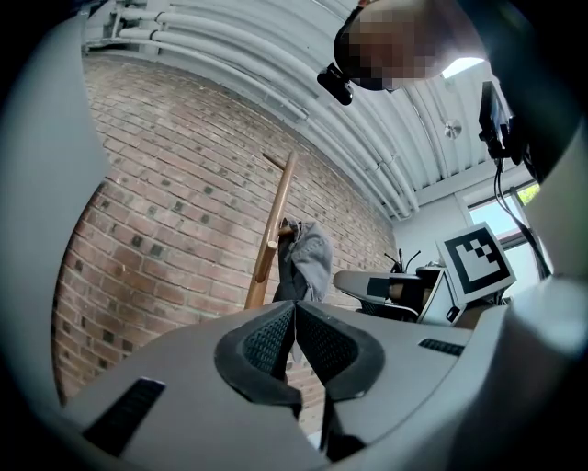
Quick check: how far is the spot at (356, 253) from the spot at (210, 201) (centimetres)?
Around 102.8cm, point to point.

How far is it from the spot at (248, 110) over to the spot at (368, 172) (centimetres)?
About 132.2cm apart.

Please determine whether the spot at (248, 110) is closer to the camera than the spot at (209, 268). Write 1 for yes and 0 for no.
0

